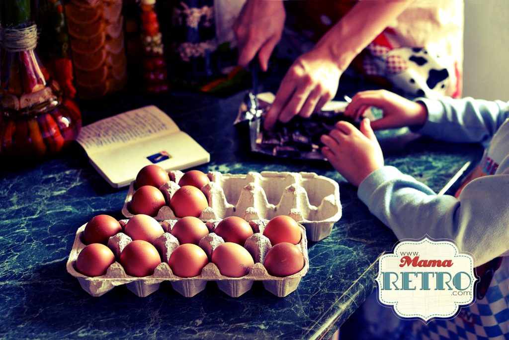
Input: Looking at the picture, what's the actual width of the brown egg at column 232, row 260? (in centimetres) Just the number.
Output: 4.2
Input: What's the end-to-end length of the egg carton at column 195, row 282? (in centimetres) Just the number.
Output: 25.0
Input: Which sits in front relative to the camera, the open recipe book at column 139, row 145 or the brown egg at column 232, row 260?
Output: brown egg
